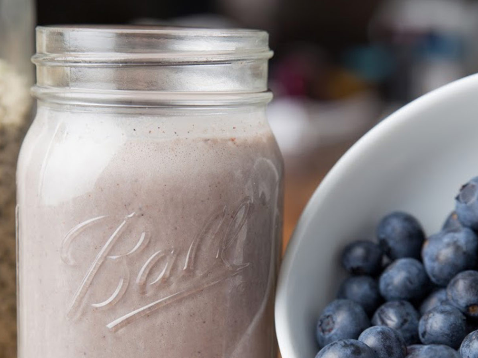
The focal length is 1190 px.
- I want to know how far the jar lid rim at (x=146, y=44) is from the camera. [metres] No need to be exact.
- The jar lid rim at (x=146, y=44) sits about 0.34m away.
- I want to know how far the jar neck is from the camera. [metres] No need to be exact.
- The jar neck sits about 0.34m away.
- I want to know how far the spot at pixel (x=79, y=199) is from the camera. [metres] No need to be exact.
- The spot at pixel (x=79, y=199) sits about 0.34m away.
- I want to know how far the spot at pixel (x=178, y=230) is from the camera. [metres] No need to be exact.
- The spot at pixel (x=178, y=230) sits about 0.34m away.
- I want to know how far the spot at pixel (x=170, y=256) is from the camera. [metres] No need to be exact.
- The spot at pixel (x=170, y=256) sits about 0.34m away.
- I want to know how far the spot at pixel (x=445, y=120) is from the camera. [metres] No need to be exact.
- The spot at pixel (x=445, y=120) sits about 0.38m away.
